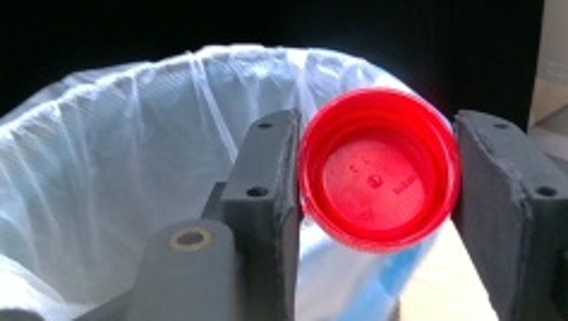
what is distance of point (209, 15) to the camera 1.35 m
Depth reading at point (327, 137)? 0.11 m
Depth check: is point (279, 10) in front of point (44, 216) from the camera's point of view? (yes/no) no
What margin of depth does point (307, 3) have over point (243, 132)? 1.09 m
